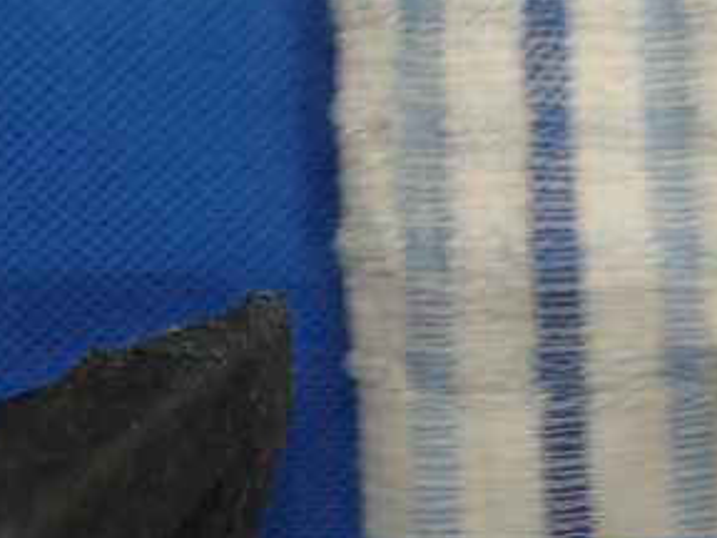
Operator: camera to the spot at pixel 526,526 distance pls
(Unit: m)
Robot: It's 0.170 m away.
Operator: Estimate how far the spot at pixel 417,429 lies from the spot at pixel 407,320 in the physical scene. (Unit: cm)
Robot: About 1.2 cm apart.
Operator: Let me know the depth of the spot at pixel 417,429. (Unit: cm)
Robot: About 17.1 cm from the camera.
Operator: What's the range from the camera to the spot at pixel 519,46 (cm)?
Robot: I'd estimate 17.3 cm.
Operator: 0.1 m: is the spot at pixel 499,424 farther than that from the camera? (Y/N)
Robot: Y
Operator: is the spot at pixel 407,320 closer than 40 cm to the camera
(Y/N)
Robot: Y
